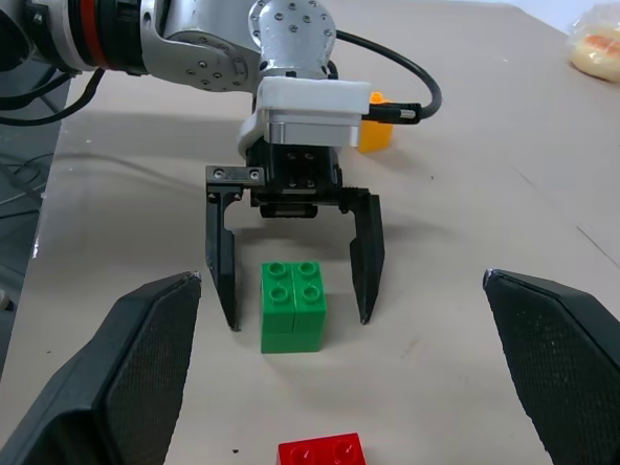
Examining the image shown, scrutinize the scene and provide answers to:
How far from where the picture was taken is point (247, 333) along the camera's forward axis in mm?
224

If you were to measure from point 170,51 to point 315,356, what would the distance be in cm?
18.7

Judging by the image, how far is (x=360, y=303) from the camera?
9.47 inches

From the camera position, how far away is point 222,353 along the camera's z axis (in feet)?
0.702

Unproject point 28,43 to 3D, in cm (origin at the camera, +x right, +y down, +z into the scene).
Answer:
(-16.1, -10.8, 23.2)

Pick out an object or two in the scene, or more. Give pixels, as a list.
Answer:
- yellow-orange cube (374, 132)

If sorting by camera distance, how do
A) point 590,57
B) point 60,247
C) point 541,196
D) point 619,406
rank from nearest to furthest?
point 619,406 < point 60,247 < point 541,196 < point 590,57

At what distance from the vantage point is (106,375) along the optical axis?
0.059 metres

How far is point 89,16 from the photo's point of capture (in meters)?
0.223

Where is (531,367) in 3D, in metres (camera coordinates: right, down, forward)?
(0.044, 0.027, 0.082)

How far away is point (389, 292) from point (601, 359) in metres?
0.191

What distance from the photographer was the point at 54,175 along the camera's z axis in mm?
300

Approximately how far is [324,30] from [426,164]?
6.86 inches

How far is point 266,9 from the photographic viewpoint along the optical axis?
0.742ft

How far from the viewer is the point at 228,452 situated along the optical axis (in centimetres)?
17.8

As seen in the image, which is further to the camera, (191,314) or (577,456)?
(191,314)

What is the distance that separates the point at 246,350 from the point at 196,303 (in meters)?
0.127

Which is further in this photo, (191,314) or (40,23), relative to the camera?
(40,23)
